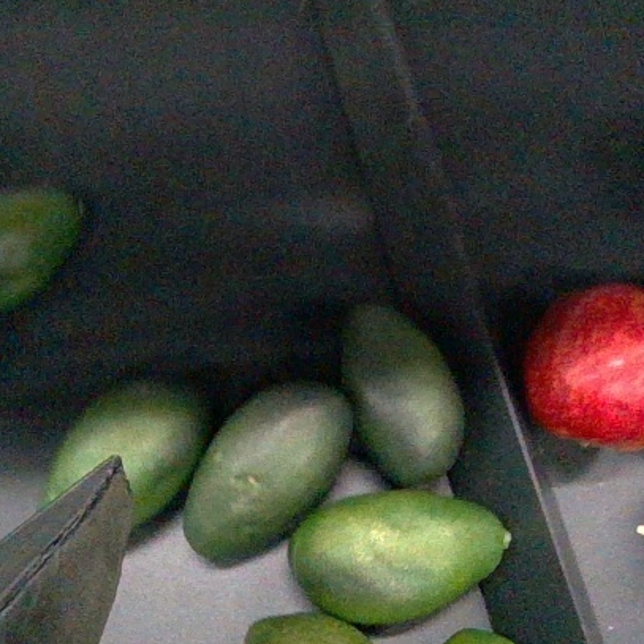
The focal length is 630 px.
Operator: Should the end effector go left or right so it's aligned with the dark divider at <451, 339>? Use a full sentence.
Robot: In the photo, the dark divider at <451, 339> is found to the right of the gripper.
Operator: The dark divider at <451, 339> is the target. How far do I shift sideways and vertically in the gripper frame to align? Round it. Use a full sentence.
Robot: The sideways and vertical offset from the gripper's axis to the dark divider at <451, 339> is 2 in right and 4 in down.
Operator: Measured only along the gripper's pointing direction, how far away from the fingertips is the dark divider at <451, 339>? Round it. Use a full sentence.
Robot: The approach depth from the fingertips to the dark divider at <451, 339> is about 8 in.
